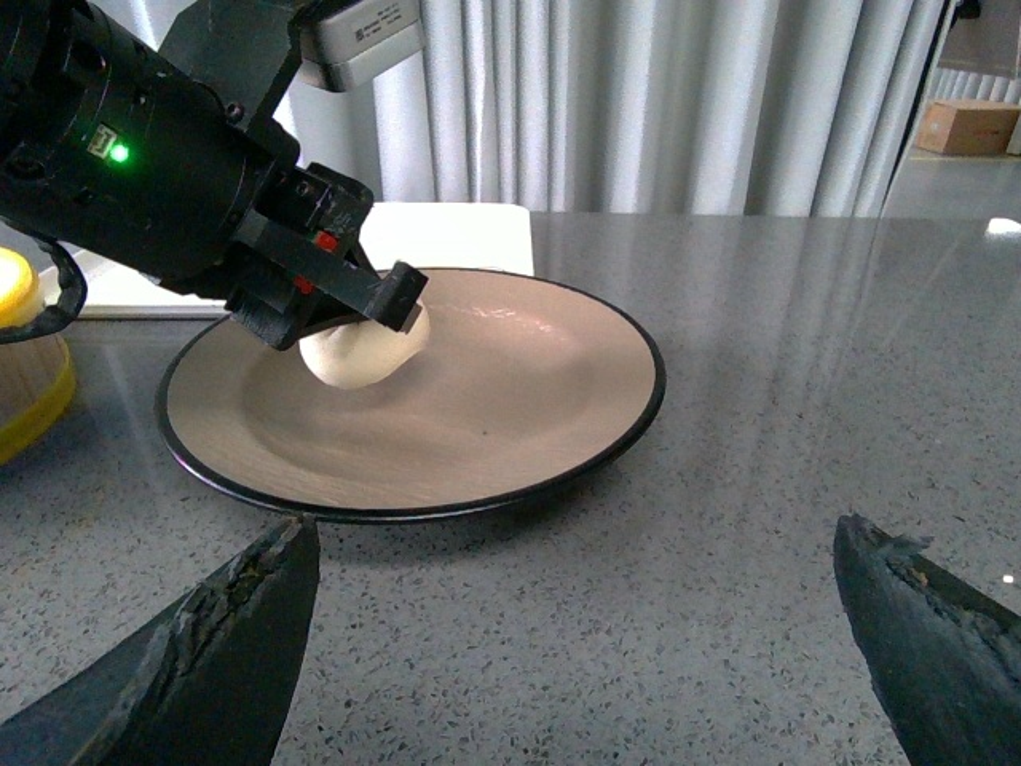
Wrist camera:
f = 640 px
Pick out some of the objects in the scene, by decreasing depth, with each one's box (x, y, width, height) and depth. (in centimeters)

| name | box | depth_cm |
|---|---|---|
| white board | [40, 203, 494, 116] | 62.9 |
| yellow and brown object | [0, 247, 75, 217] | 33.2 |
| brown oval plate | [156, 270, 509, 253] | 32.9 |
| cream round object | [300, 306, 131, 83] | 28.9 |

